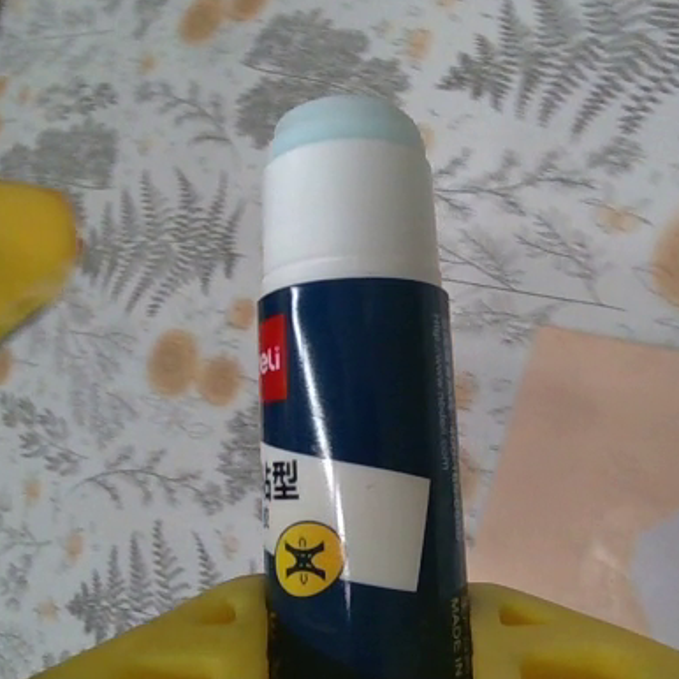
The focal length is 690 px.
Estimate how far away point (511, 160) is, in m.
0.324
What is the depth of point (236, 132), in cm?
42.3
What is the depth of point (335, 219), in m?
0.081
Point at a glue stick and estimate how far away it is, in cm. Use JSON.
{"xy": [363, 511], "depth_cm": 7.4}
